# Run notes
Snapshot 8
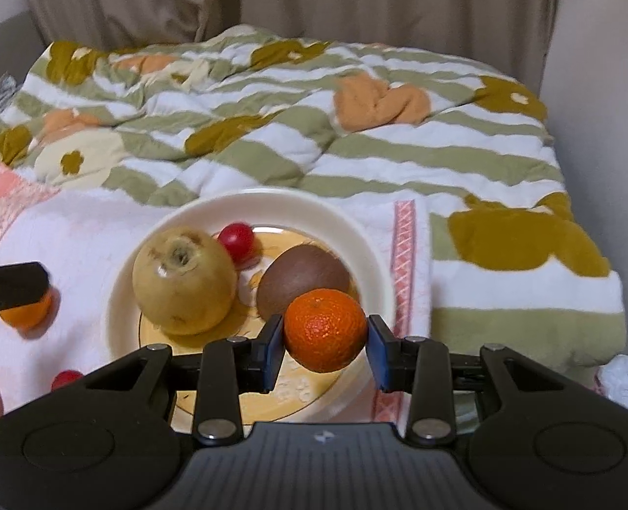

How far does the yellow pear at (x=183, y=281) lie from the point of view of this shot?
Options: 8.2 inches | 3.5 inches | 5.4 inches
8.2 inches
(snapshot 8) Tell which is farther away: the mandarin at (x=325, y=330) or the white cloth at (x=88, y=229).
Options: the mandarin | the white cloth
the white cloth
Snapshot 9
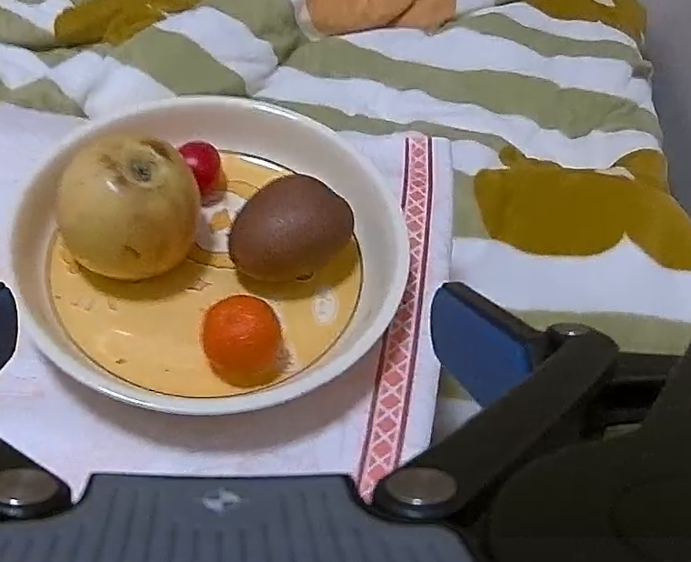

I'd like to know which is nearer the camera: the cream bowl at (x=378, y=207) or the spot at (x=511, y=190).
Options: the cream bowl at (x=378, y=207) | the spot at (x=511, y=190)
the cream bowl at (x=378, y=207)
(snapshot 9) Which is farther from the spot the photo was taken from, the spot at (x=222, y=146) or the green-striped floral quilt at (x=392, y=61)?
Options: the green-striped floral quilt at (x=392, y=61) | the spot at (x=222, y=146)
the green-striped floral quilt at (x=392, y=61)
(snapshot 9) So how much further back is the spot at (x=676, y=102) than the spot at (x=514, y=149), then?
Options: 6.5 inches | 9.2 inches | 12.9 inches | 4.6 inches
12.9 inches
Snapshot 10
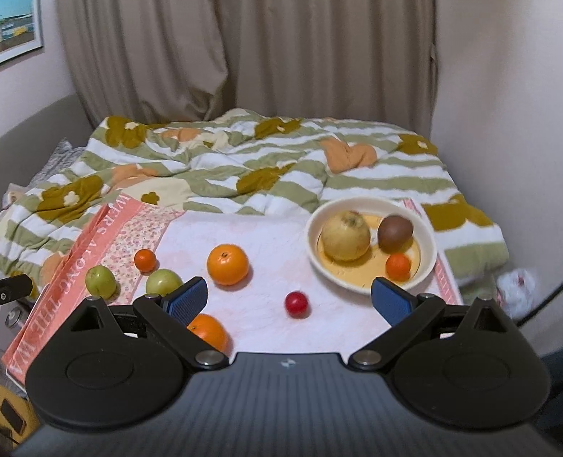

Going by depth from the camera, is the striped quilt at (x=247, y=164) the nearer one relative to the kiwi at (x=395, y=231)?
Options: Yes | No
No
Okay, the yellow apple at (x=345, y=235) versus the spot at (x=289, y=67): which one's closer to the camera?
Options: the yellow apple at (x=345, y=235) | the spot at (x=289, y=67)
the yellow apple at (x=345, y=235)
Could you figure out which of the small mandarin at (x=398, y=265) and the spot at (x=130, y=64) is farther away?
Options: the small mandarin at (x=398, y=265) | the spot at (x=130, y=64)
the spot at (x=130, y=64)
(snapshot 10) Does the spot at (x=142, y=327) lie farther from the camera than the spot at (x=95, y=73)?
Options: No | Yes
No
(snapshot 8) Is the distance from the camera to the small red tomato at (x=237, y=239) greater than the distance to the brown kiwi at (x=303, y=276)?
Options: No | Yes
Yes
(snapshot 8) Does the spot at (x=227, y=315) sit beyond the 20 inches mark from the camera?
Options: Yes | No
No
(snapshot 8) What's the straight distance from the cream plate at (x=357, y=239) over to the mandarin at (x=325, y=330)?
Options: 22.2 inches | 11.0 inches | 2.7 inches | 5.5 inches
5.5 inches
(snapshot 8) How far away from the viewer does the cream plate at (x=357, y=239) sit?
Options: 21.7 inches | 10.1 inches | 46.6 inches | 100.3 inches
10.1 inches
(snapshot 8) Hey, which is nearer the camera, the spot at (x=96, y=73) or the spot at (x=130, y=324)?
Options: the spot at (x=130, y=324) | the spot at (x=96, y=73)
the spot at (x=130, y=324)
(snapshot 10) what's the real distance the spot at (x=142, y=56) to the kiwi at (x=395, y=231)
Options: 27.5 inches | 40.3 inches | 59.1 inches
59.1 inches
